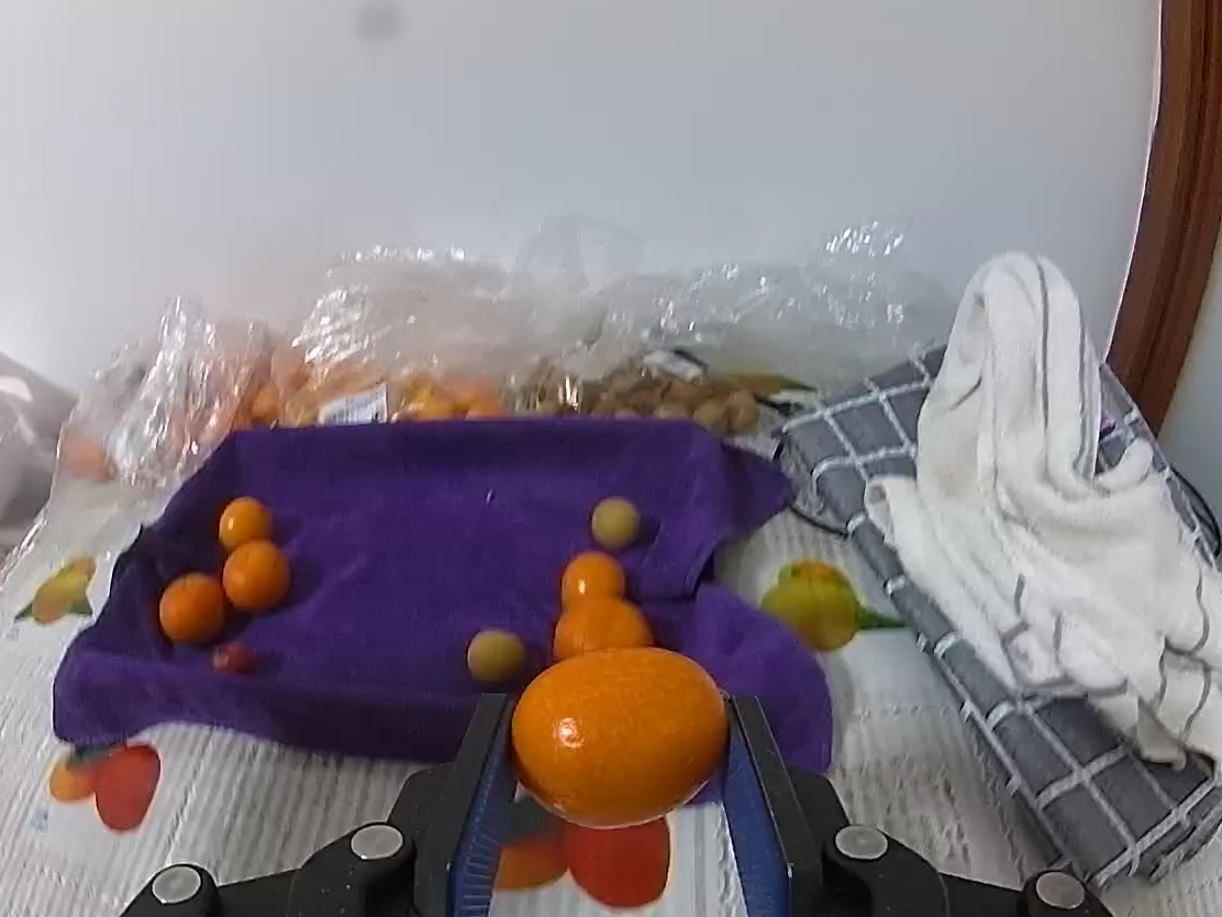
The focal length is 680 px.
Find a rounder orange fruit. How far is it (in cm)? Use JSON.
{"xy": [619, 735], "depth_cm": 10.2}
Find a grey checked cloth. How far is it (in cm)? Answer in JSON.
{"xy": [1120, 814], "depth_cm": 20.3}
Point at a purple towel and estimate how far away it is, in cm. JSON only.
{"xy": [418, 536], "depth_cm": 37.8}
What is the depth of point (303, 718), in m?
0.266
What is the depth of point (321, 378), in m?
0.440
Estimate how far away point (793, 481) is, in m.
0.411
